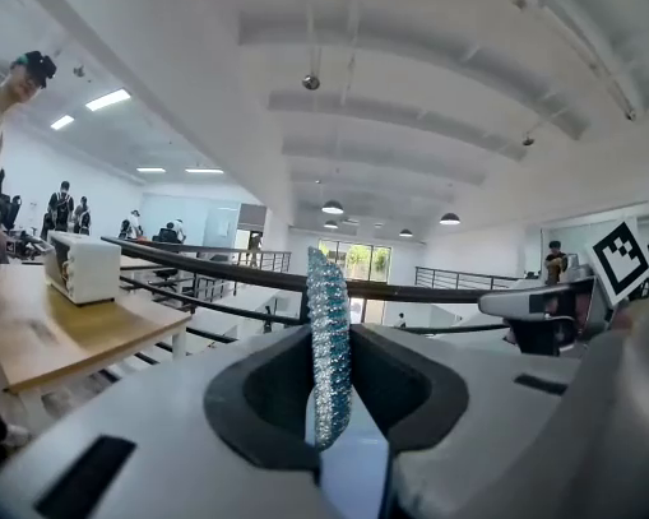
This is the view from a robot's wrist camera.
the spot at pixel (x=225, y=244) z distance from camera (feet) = 17.2
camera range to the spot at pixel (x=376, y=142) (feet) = 12.4
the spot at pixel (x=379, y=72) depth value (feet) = 6.5
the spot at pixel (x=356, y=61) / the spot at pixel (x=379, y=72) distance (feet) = 1.3
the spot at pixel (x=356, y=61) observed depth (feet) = 6.0
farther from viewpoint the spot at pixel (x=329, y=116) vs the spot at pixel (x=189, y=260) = spot at pixel (x=329, y=116)
